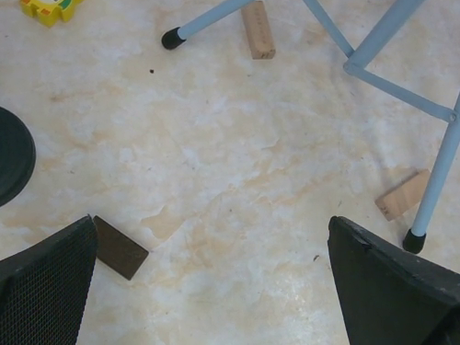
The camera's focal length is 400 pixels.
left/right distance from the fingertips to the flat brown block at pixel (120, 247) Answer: left 8.4 cm
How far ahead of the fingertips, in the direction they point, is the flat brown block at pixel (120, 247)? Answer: 10.0 cm
